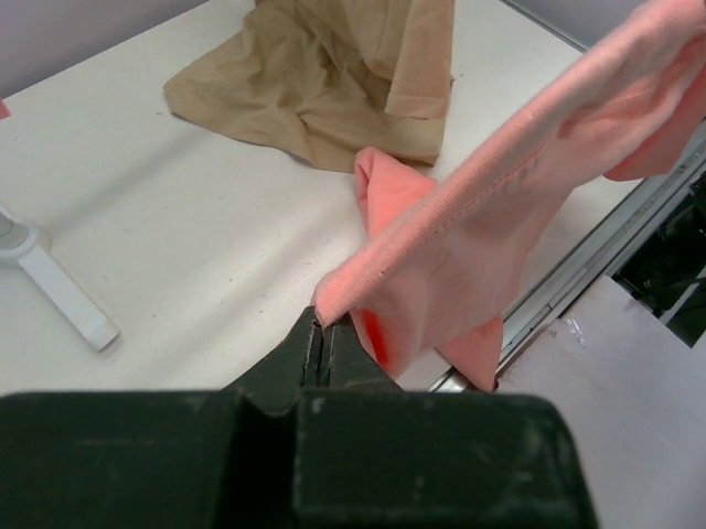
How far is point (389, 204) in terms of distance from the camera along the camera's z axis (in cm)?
50.5

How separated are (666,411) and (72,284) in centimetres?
67.8

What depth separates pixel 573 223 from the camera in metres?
0.56

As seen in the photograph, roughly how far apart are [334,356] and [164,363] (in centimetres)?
43.4

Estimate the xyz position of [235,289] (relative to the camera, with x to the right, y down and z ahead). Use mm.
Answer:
(-130, 24, 515)

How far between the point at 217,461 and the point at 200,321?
48.7 cm

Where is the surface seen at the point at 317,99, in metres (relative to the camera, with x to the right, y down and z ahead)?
(-0.039, -0.239, 0.609)

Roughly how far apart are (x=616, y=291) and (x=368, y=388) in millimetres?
549

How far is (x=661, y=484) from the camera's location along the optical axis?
43.7 cm

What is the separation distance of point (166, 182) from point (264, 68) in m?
0.23

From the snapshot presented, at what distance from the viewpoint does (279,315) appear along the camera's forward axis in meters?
0.50

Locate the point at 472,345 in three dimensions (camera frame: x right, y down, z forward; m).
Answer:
(0.140, 0.084, 0.472)

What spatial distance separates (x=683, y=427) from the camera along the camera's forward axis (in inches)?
18.17

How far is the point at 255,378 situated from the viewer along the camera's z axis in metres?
0.09

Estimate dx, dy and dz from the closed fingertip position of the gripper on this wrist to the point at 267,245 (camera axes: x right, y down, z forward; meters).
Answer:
(-0.091, -0.046, 0.391)

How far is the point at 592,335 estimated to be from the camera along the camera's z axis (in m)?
0.50

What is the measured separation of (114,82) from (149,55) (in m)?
0.07

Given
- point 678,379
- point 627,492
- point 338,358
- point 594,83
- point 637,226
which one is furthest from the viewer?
point 637,226

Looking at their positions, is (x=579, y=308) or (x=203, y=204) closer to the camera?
(x=579, y=308)

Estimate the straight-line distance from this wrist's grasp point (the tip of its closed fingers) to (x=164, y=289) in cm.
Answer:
41.8

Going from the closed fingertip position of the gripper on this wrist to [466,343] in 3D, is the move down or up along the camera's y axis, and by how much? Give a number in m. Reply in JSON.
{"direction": "down", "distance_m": 0.065}

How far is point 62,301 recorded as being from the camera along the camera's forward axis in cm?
48.3

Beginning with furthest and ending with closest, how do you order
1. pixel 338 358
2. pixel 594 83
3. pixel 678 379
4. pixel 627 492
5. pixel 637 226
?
pixel 637 226 > pixel 678 379 > pixel 627 492 > pixel 594 83 > pixel 338 358

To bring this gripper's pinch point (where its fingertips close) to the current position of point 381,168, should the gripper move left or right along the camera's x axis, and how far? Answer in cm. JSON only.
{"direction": "right", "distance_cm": 4.9}

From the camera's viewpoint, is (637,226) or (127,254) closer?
(127,254)

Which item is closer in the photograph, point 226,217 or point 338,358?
point 338,358

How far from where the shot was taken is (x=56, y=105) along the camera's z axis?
62.8 centimetres
